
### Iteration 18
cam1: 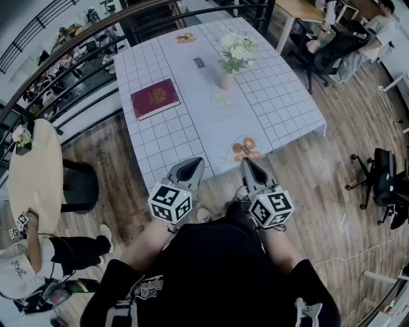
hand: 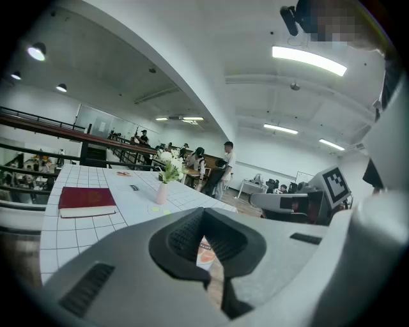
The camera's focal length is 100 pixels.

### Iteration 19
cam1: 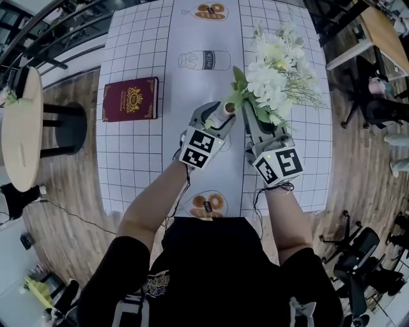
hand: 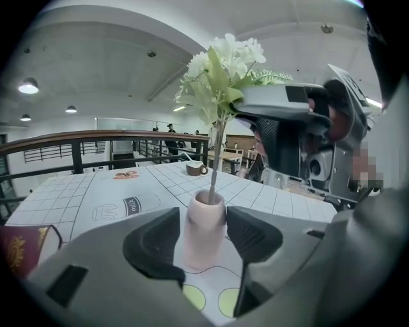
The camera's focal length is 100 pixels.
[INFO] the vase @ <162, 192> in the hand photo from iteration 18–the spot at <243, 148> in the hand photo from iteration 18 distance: 4.5 metres
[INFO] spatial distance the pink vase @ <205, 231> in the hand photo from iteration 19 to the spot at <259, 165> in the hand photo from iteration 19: 1.3 metres
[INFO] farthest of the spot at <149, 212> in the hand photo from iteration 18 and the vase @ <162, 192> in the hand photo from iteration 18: The vase @ <162, 192> in the hand photo from iteration 18
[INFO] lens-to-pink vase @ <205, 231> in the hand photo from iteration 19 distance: 0.1 metres
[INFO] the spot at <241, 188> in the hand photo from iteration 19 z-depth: 0.4 metres
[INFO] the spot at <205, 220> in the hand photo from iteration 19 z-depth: 0.1 metres
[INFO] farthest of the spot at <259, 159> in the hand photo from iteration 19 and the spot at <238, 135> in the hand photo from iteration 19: The spot at <238, 135> in the hand photo from iteration 19
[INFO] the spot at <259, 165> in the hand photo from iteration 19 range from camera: 1.2 metres
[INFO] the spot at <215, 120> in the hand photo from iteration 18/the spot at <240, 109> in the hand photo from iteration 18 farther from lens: The spot at <240, 109> in the hand photo from iteration 18
